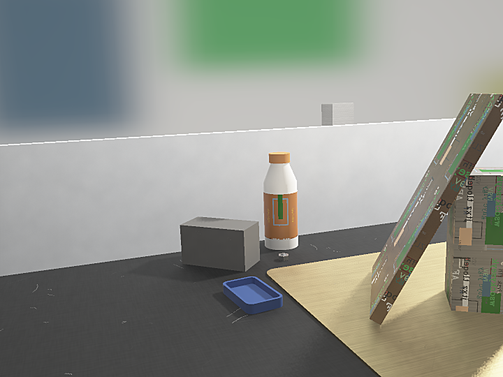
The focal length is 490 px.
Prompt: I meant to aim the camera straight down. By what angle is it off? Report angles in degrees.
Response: 79

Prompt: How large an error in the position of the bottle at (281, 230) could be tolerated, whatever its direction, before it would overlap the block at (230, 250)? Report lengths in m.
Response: 0.05

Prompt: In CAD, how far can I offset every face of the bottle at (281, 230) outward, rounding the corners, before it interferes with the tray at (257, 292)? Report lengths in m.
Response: 0.13

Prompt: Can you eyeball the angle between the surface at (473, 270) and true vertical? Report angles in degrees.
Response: 0

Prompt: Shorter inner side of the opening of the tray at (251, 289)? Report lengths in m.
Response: 0.04

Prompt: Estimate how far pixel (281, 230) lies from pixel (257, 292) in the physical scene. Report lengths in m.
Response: 0.16

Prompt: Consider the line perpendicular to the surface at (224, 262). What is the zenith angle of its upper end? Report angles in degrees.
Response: 90

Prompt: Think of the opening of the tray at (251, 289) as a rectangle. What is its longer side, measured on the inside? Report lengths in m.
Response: 0.07

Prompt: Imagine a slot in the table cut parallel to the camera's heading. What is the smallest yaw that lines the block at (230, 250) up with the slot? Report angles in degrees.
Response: 65

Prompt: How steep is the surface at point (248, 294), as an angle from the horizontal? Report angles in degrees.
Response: 0

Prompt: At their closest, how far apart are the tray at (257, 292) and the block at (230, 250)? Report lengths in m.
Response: 0.05

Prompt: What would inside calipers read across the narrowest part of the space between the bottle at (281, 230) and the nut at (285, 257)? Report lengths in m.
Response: 0.03

